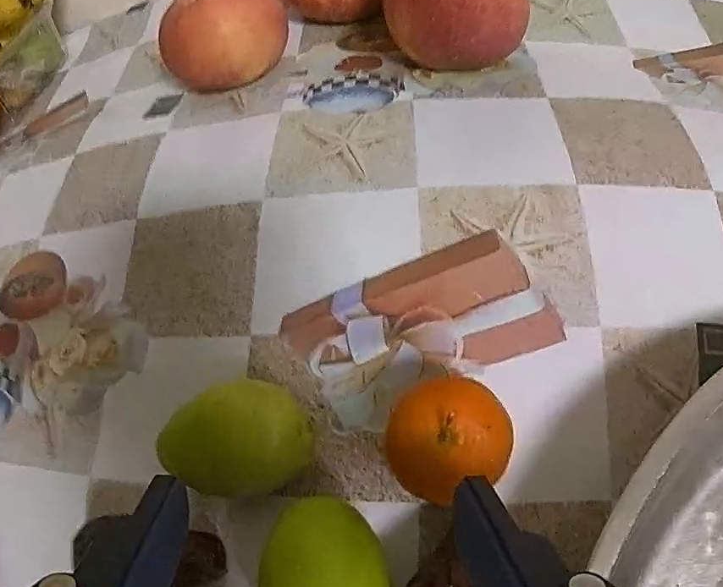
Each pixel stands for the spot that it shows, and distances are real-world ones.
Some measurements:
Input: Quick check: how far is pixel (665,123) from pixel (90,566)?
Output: A string stretched from pixel (665,123) to pixel (90,566) would measure 27.0 cm.
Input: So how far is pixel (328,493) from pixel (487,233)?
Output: The segment joining pixel (328,493) and pixel (487,233) has a length of 11.3 cm.
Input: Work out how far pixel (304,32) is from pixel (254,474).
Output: Between pixel (304,32) and pixel (254,474), the distance is 26.8 cm.
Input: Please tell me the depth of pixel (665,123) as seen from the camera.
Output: Along the camera's viewing axis, pixel (665,123) is 21.0 cm out.
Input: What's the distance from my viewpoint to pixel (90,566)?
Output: The distance from the camera to pixel (90,566) is 6.9 cm.
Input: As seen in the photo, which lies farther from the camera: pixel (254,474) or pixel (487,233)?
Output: Of pixel (254,474) and pixel (487,233), the one with the larger depth is pixel (487,233).
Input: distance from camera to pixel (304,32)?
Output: In camera coordinates, pixel (304,32) has a depth of 29.9 cm.
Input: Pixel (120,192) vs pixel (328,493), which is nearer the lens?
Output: Of the two, pixel (120,192) and pixel (328,493), the one nearest the camera is pixel (328,493).
